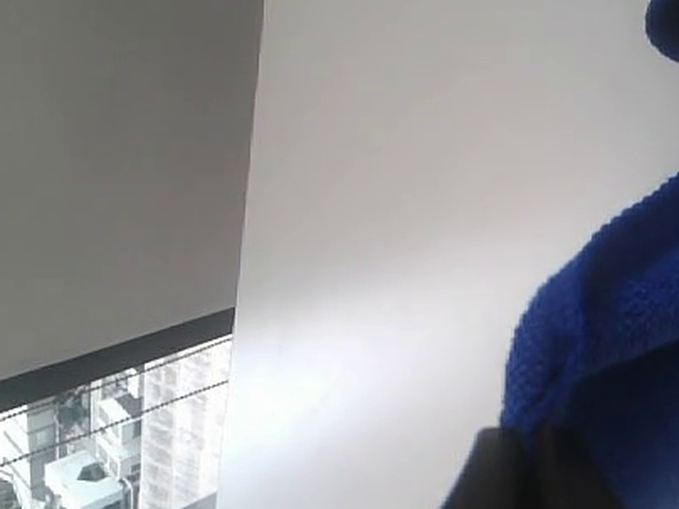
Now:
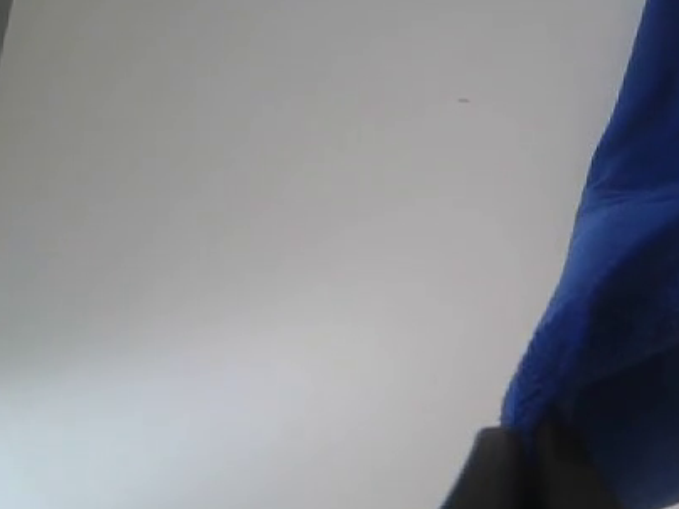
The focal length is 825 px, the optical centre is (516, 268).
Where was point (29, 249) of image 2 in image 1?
[305, 267]
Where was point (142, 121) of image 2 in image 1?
[411, 134]
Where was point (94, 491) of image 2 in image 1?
out of view
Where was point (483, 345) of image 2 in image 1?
out of view
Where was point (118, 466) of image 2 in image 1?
[408, 505]
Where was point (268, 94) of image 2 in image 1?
[559, 106]
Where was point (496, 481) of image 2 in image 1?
on the gripper
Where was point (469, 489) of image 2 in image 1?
on the gripper
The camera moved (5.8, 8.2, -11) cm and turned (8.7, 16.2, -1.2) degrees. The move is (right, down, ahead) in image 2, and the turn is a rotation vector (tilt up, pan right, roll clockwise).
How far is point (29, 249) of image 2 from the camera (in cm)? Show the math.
Match in image 1: (305, 267)
Lens distortion: small
Without the rotation = (305, 267) rotated by (-8.7, -16.2, 1.2) degrees = (23, 394)
Parallax in y = 394 - 249 = 145 px
Pixels from centre = 394 - 268 = 126 px
Depth = (focal length · move down - pixels from centre · move ahead) / parallax = (825 · 8.2 - 126 · (-11)) / 145 = (6765 - (-1386)) / 145 = 8151 / 145 = 56.2 cm
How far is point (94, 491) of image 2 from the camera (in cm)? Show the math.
Match in image 1: out of view, so can't triangulate
Estimated depth ≈ 55.4 cm
